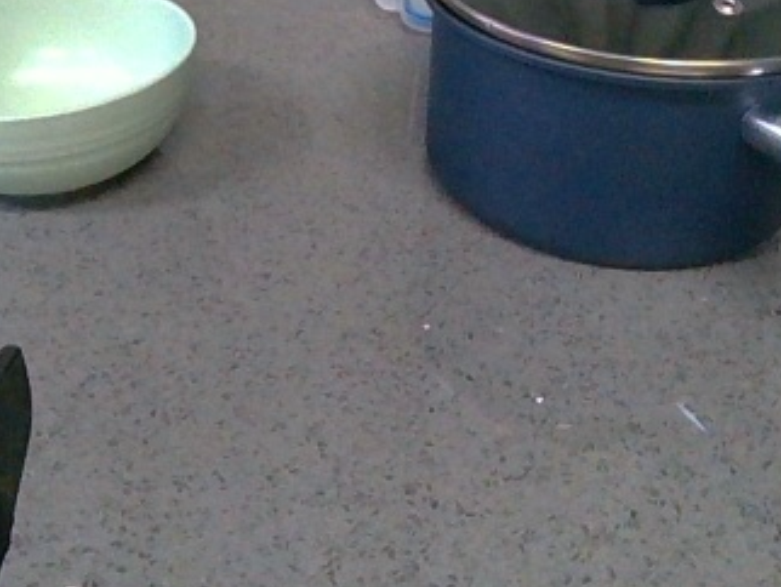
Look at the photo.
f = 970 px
Question: Which side of the image centre has room free of the green bowl seen at [27, 90], left or right?
Answer: right

Question: Drag the green bowl seen at [27, 90] horizontally toward the nearest side edge of the frame. Which of its sides is at the front, left or right?
Answer: left

